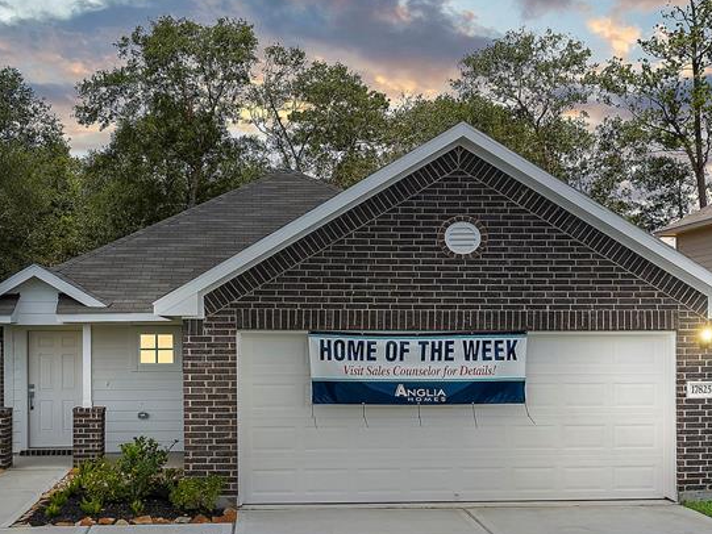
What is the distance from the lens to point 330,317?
10137mm

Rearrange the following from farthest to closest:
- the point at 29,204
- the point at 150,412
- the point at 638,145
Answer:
the point at 638,145
the point at 29,204
the point at 150,412

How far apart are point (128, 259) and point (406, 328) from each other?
7.37m

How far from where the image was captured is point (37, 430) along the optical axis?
14.2 metres

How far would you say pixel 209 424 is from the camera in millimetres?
9964

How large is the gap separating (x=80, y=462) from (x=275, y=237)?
5.13m

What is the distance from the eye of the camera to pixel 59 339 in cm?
1436

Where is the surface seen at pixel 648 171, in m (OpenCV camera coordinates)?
(11.96, -3.91, 35.24)

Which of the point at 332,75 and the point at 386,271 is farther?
the point at 332,75

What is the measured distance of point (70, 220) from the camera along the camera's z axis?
30.4m

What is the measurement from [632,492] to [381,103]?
92.8 feet

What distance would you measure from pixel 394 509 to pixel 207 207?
9.55 meters

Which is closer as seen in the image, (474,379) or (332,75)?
(474,379)

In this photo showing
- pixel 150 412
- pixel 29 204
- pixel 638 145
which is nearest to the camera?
pixel 150 412

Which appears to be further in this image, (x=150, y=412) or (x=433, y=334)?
(x=150, y=412)

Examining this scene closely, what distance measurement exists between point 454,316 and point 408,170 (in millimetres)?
1869

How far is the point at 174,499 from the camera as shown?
9.62 m

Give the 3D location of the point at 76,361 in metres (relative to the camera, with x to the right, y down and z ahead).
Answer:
(-4.91, 1.65, 14.39)

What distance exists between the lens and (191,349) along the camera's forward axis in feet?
32.7

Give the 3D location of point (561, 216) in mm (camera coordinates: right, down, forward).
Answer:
(2519, -621, 10495)

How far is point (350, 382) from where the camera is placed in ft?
33.1

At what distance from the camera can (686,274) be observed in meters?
10.5

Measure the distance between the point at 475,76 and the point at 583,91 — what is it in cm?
471
